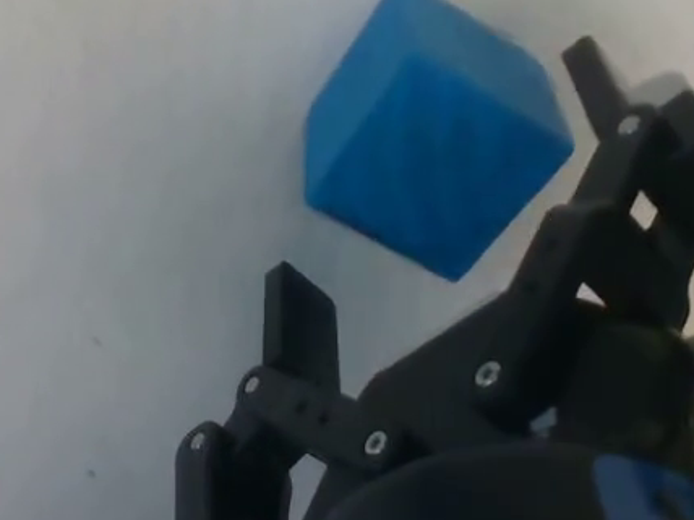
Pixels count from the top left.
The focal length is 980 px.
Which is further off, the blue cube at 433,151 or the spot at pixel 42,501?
spot at pixel 42,501

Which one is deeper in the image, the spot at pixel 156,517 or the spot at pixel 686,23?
spot at pixel 156,517

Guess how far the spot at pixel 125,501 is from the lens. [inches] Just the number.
15.3

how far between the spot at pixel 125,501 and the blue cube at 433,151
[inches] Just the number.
8.7

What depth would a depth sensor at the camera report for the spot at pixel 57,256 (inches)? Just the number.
12.6

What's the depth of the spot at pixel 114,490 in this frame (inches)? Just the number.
15.1

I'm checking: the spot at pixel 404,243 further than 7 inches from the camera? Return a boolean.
true

